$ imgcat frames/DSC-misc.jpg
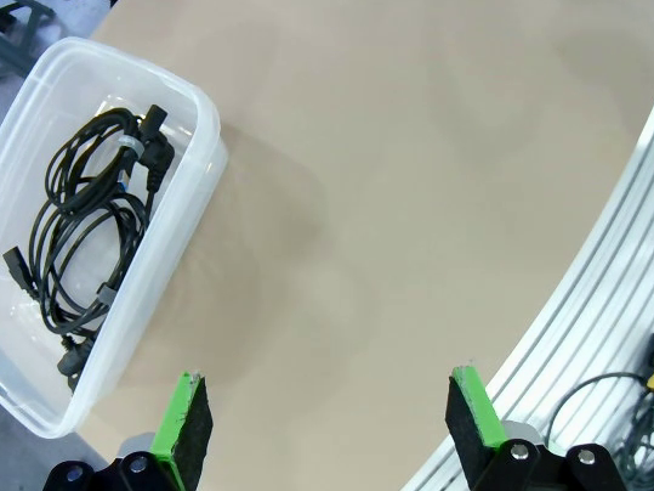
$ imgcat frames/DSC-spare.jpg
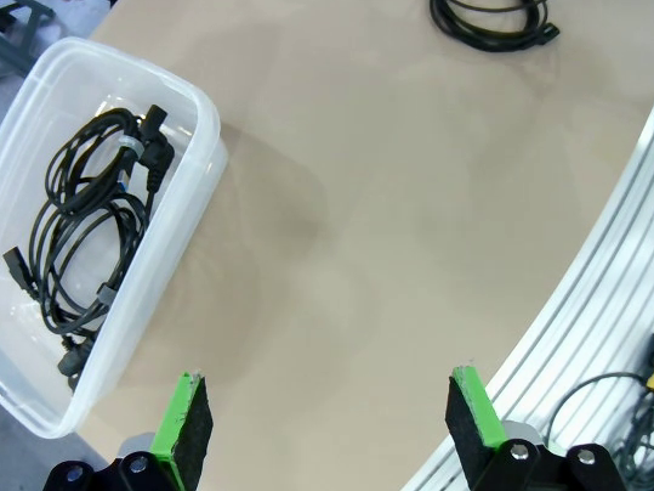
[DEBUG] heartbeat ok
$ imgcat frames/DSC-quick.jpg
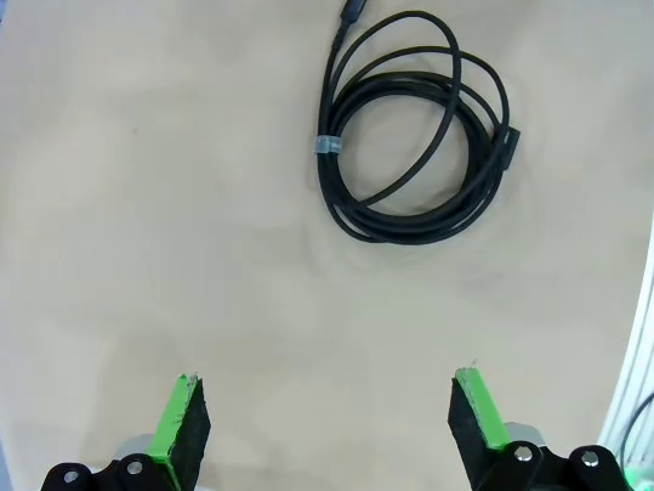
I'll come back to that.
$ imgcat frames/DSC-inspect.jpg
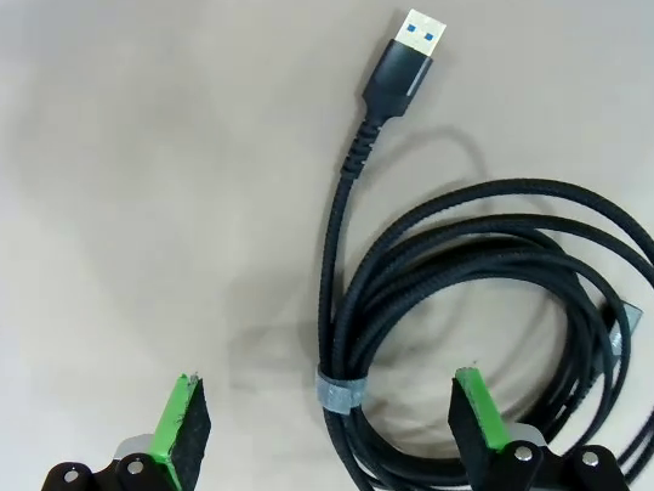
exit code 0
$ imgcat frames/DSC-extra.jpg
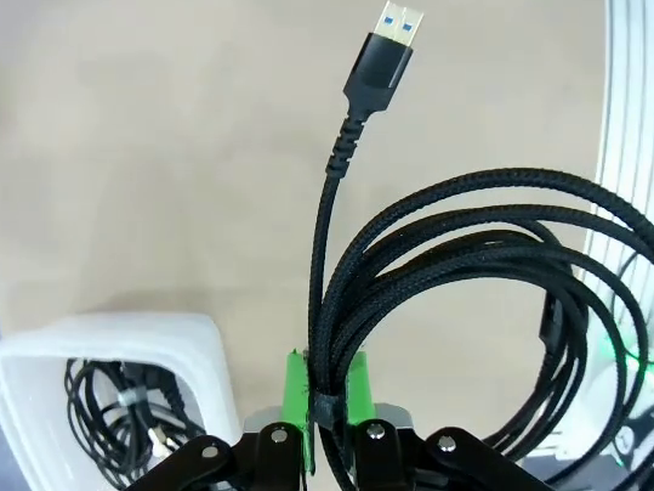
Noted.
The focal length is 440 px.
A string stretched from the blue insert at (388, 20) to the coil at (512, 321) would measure 334 mm.
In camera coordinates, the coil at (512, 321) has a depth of 381 mm.
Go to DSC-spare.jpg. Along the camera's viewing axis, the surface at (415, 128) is 410 mm out.
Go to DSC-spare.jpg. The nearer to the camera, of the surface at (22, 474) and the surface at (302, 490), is the surface at (302, 490).
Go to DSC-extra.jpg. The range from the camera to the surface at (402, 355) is 390 mm.
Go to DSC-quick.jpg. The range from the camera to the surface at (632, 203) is 296 mm.
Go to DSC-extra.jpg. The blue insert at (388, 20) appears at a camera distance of 119 mm.
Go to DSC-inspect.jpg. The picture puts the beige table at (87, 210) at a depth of 140 mm.
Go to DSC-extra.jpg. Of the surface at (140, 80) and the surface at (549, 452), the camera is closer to the surface at (140, 80).
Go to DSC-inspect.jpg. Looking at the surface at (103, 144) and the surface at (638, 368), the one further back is the surface at (638, 368).
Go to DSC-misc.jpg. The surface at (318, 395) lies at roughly 403 mm from the camera.
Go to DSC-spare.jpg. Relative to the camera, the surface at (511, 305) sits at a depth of 393 mm.
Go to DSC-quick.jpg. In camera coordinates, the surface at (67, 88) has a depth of 307 mm.
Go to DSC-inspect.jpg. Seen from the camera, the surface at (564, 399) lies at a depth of 168 mm.
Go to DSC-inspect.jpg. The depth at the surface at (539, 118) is 143 mm.
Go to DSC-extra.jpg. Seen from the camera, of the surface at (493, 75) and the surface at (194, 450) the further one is the surface at (493, 75).
